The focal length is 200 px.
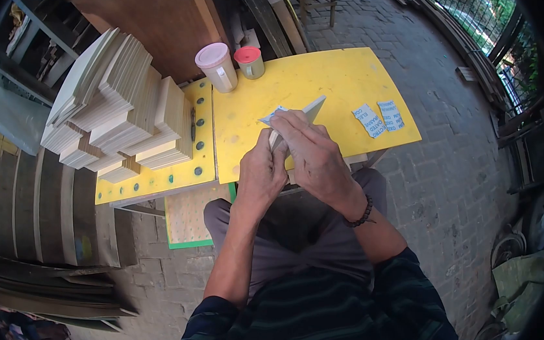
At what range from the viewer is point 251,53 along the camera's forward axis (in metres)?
0.536

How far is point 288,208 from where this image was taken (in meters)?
1.053

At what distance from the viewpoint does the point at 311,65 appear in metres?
0.586

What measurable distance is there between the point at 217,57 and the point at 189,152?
0.928 ft

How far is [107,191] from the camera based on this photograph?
1.854 ft

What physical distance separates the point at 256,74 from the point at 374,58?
43.1cm

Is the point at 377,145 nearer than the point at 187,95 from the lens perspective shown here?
Yes

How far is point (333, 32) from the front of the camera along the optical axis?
1314 millimetres

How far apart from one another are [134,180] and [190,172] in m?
0.237

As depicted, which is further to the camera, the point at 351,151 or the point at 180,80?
the point at 180,80

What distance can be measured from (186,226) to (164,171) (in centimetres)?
40.3

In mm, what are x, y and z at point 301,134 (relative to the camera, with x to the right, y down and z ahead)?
(38, -46, 257)

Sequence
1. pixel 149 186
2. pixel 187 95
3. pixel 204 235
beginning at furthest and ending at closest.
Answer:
pixel 204 235, pixel 187 95, pixel 149 186

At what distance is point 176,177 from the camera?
54.6 centimetres

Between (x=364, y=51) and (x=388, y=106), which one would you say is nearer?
(x=388, y=106)

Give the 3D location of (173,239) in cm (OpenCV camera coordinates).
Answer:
(-47.2, 33.9, 84.0)

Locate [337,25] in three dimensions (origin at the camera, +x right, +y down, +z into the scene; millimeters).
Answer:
(593, -1267, 1343)

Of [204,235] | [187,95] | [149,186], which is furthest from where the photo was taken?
[204,235]

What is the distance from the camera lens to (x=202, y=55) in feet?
1.575

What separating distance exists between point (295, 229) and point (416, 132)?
731mm

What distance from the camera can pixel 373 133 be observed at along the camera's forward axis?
488 mm

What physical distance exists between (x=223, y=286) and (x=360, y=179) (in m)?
0.464

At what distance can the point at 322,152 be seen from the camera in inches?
9.29
